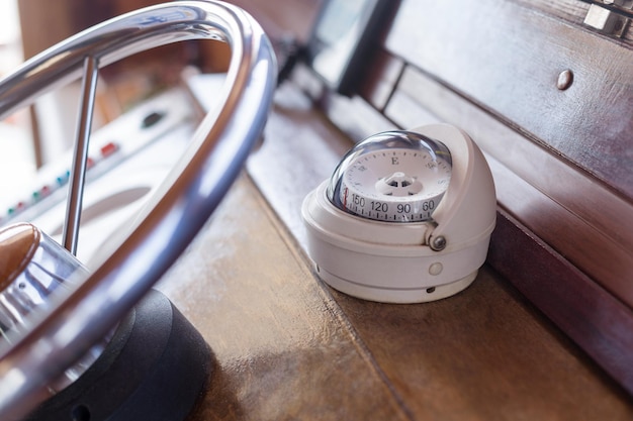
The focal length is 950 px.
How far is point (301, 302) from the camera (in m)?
0.71
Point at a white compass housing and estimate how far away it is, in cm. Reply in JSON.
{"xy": [403, 217], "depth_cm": 66.4}
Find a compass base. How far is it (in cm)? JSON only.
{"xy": [395, 293], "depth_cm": 68.5}
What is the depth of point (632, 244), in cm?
63.4
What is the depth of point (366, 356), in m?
0.65
